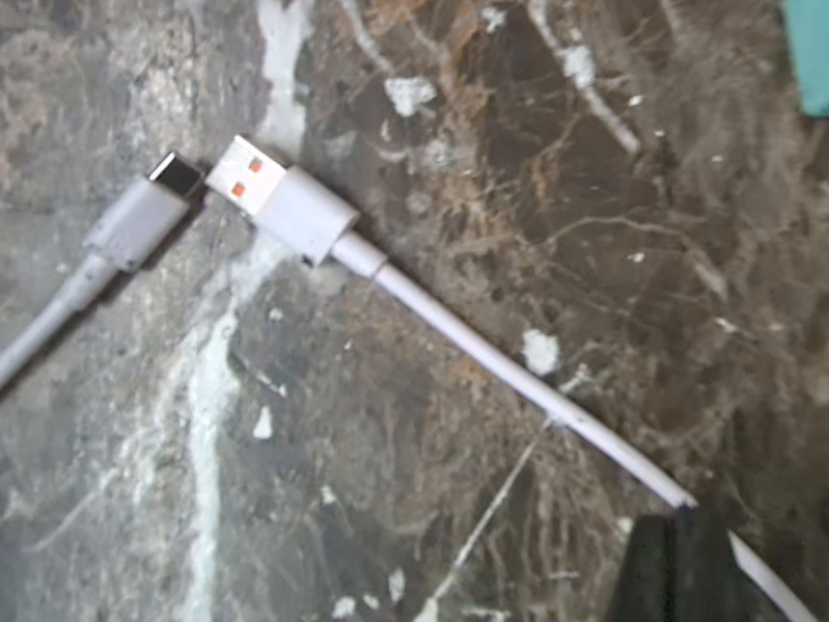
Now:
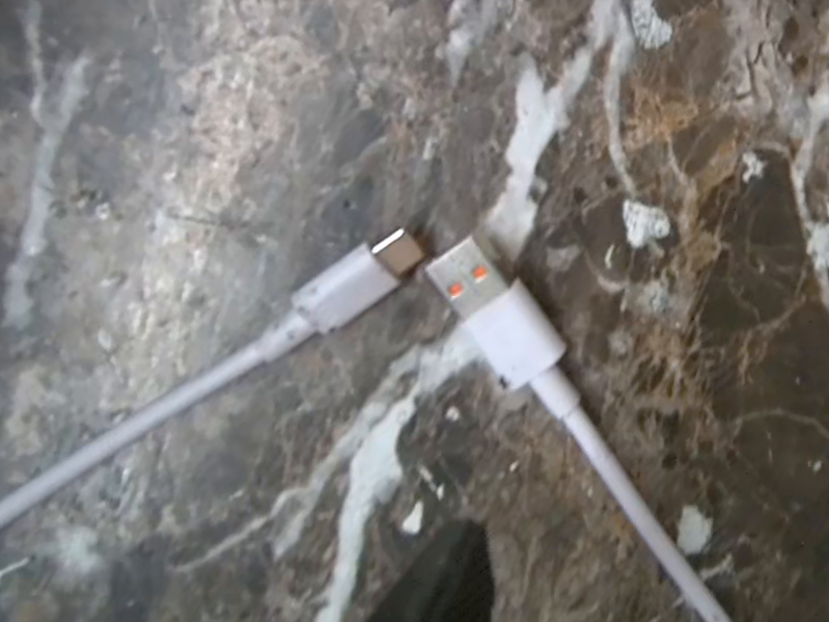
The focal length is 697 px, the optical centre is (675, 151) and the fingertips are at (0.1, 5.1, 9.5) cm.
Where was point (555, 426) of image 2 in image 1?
[377, 295]
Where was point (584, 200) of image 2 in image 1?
[347, 90]
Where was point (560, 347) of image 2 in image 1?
[353, 213]
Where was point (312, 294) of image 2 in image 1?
[100, 230]
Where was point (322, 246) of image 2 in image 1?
[106, 198]
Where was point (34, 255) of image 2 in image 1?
out of view
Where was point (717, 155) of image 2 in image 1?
[458, 18]
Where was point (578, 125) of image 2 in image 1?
[323, 28]
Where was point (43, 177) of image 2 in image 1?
out of view
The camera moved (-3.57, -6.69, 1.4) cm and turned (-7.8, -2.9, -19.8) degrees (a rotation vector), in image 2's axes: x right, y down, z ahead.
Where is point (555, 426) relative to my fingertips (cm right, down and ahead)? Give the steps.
In image 1: (377, 295)
Lens distortion: small
With the camera's turn undone = (377, 295) rotated by (7.8, 2.9, 19.8) degrees = (406, 99)
Shift in y = 99 - 426 = -327 px
Pixels from centre = 99 - 151 = -52 px
Depth = (focal length × move down - pixels from centre × move ahead) / shift = (697 × (-6.69) - (-52) × 1.4) / (-327) = (-4662.93 - (-72.8)) / (-327) = -4590.13 / (-327) = 14.0 cm
Right of the camera ≈ -2.4 cm
Down from the camera ≈ 5.2 cm
Offset = (right, down, depth) - fingertips = (-2.4, 5.2, 14.0) - (0.1, 5.1, 9.5) = (-2.5, 0.1, 4.5) cm
Between the fingers? no
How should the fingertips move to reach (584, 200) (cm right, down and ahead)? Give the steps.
In image 1: (347, 90)
Lens distortion: small
With the camera's turn undone = (347, 90) rotated by (7.8, 2.9, 19.8) degrees = (435, -107)
Shift in y = -107 - 200 = -307 px
Pixels from centre = -107 - 151 = -258 px
Depth = (focal length × move down - pixels from centre × move ahead) / shift = (697 × (-6.69) - (-258) × 1.4) / (-307) = (-4662.93 - (-361.2)) / (-307) = -4301.73 / (-307) = 14.0 cm
Right of the camera = (x - centre x) × depth / focal length = (584 - 675) × 14.0 / 697 = -1.8 cm
Down from the camera = (y - centre y) × depth / focal length = (200 - 151) × 14.0 / 697 = 1.0 cm
Offset = (right, down, depth) - fingertips = (-1.8, 1.0, 14.0) - (0.1, 5.1, 9.5) = (-1.9, -4.1, 4.5) cm
Between the fingers? no
